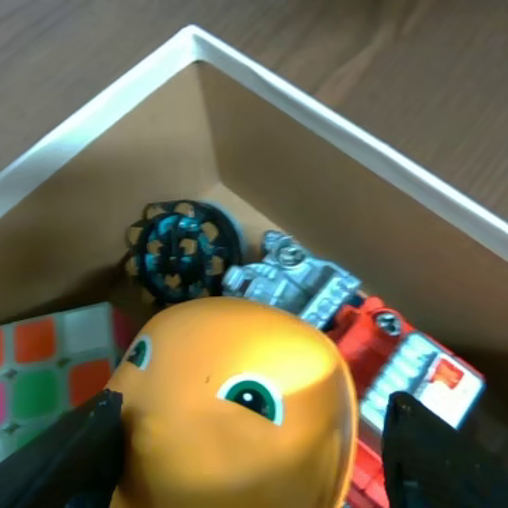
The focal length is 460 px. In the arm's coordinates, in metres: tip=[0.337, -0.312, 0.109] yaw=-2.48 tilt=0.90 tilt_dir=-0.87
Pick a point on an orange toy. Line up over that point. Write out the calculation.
Orange toy: at (232, 380)
Going straight down, the gripper lands at: (241, 417)
Error right in the picture ≈ -0.001 m
Error up in the picture ≈ 0.006 m
Picture right, in the arm's axes = (cos(yaw), sin(yaw)) = (cos(-2.48), sin(-2.48)) = (-0.789, -0.614)
Picture up, in the arm's axes = (-sin(yaw), cos(yaw)) = (0.614, -0.789)
Move = error right × picture right + error up × picture up = -0.001 × (-0.789, -0.614) + 0.006 × (0.614, -0.789) = (0.004, -0.004) m
Goal = tip + move = (0.337, -0.312) + (0.004, -0.004) = (0.341, -0.316) m
Length of the move = √(0.004² + (-0.004)²) = 0.006 m
Already lined up (within 0.02 m)? 0.006 < 0.02, so yes
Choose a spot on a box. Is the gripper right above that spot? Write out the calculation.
Box: at (203, 131)
Going straight down, the gripper lands at: (241, 417)
Error right in the picture ≈ -0.022 m
Error up in the picture ≈ 0.131 m
Picture right, in the arm's axes = (cos(yaw), sin(yaw)) = (cos(-2.48), sin(-2.48)) = (-0.789, -0.614)
Picture up, in the arm's axes = (-sin(yaw), cos(yaw)) = (0.614, -0.789)
Move = error right × picture right + error up × picture up = -0.022 × (-0.789, -0.614) + 0.131 × (0.614, -0.789) = (0.098, -0.090) m
Goal = tip + move = (0.337, -0.312) + (0.098, -0.090) = (0.435, -0.402) m
Length of the move = √(0.098² + (-0.090)²) = 0.133 m
Lined up (within 0.02 m)? 0.133 ≥ 0.02, so no
